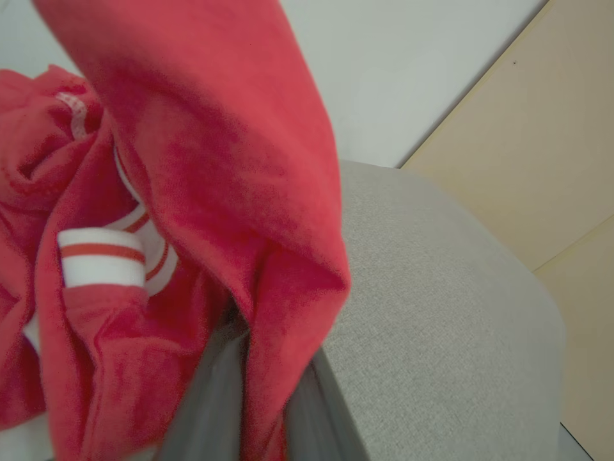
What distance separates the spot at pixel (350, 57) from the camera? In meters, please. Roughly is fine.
Close to 0.66 meters.
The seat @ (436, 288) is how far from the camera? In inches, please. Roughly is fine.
It's roughly 13 inches from the lens.
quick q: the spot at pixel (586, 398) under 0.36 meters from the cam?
no
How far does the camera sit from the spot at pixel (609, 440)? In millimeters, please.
The camera is 736 millimeters from the spot at pixel (609, 440).
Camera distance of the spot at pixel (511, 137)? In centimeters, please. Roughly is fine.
Maybe 84 centimeters.
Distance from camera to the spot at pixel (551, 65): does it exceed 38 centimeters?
yes
